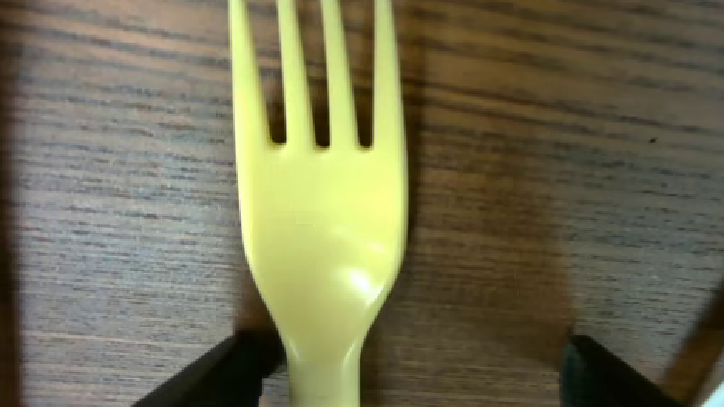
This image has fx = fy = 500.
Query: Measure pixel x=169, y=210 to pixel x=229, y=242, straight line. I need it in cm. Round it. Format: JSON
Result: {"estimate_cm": 1}
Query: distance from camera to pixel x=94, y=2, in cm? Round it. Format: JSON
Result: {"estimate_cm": 7}
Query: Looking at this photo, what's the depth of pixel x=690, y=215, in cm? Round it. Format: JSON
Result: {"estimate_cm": 8}
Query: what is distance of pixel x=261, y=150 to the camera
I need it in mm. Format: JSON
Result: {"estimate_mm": 75}
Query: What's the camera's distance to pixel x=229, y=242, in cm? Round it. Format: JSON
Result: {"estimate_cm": 9}
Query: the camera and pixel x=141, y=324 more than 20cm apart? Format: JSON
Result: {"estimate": false}
